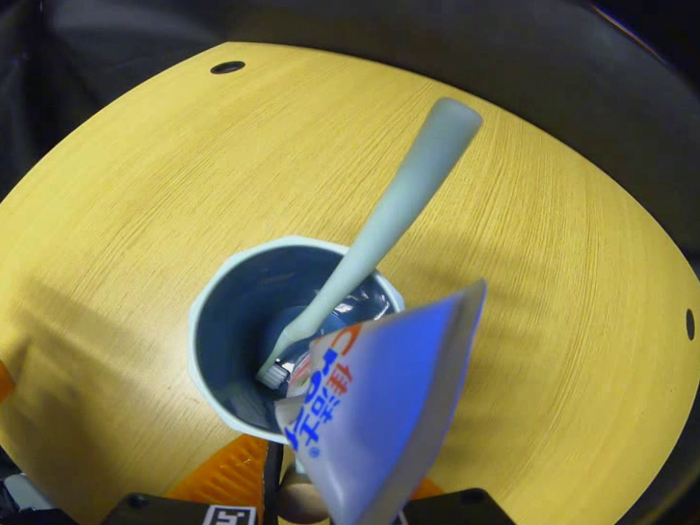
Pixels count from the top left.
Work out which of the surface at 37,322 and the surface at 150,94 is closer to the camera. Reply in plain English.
Of the surface at 150,94 and the surface at 37,322, the one nearer the lens is the surface at 37,322.
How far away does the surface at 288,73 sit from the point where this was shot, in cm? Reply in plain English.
The surface at 288,73 has a depth from the camera of 37 cm.
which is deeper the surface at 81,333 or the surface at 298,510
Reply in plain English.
Of the surface at 81,333 and the surface at 298,510, the more remote from the camera is the surface at 81,333.
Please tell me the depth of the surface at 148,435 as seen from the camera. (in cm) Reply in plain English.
Along the camera's viewing axis, the surface at 148,435 is 16 cm out.
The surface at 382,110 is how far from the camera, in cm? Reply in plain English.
The surface at 382,110 appears at a camera distance of 33 cm.
